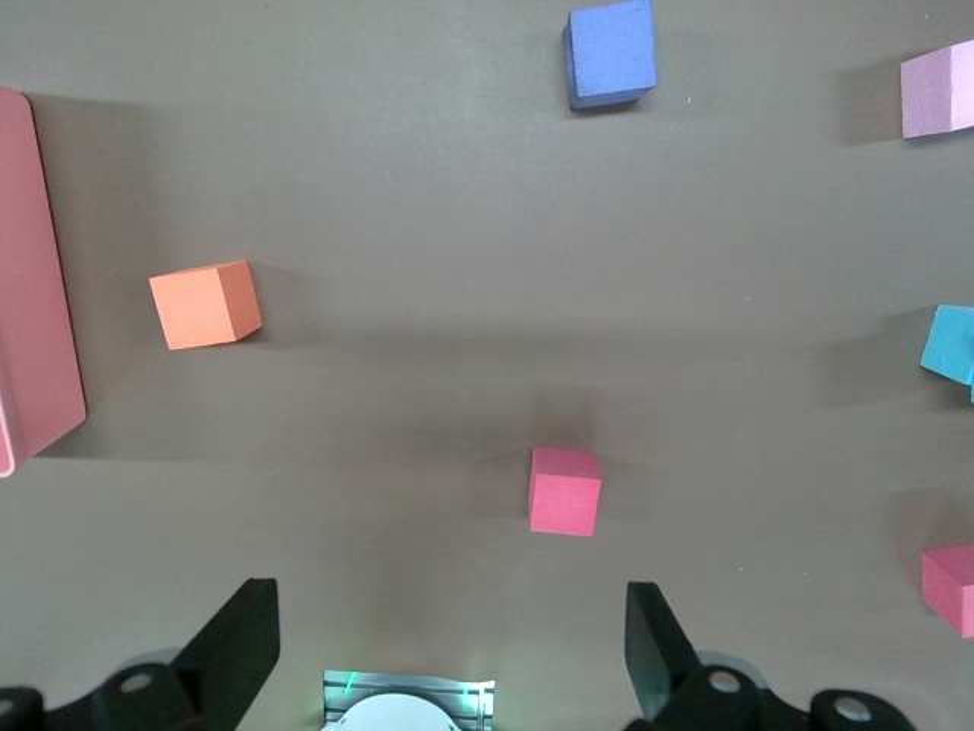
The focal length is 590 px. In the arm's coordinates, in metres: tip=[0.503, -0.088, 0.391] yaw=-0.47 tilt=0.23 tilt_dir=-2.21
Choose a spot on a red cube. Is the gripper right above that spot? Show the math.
Red cube: at (563, 492)
Spot straight below the gripper: (496, 305)
Gap right in the picture ~ 0.061 m
Gap up in the picture ~ -0.157 m
Picture right, in the arm's axes = (cos(yaw), sin(yaw)) = (cos(-0.47), sin(-0.47)) = (0.892, -0.453)
Picture up, in the arm's axes = (-sin(yaw), cos(yaw)) = (0.453, 0.892)
Move = gap right * picture right + gap up * picture up = 0.061 * (0.892, -0.453) + (-0.157) * (0.453, 0.892) = (-0.017, -0.168) m
New position = tip + move = (0.503, -0.088) + (-0.017, -0.168) = (0.486, -0.256) m
Distance to move = sqrt((-0.017)**2 + (-0.168)**2) = 0.169 m
Lined up (within 0.02 m)? 0.169 >= 0.02, so no
